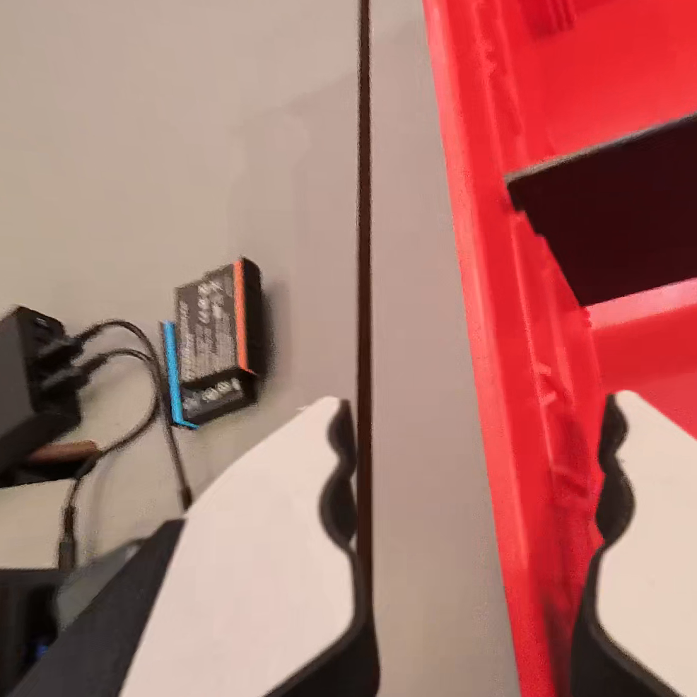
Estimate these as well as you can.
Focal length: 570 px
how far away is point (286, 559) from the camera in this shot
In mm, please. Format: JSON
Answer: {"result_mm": 82}
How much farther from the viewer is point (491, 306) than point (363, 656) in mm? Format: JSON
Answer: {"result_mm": 34}
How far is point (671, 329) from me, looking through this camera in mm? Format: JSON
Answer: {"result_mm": 177}
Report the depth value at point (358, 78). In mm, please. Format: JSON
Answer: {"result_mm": 319}
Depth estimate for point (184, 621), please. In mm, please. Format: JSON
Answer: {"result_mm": 74}
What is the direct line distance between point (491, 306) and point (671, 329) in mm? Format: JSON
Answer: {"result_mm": 111}
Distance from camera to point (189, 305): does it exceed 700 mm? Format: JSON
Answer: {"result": false}
